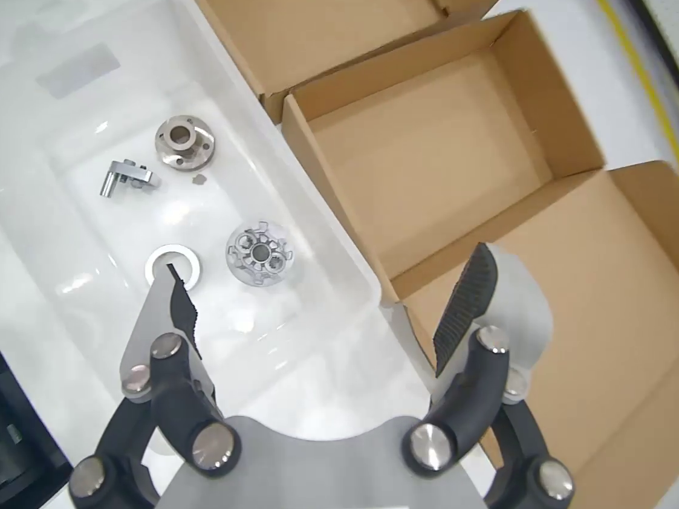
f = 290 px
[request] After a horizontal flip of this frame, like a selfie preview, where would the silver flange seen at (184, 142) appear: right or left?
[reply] Right
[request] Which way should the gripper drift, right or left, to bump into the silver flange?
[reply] Left
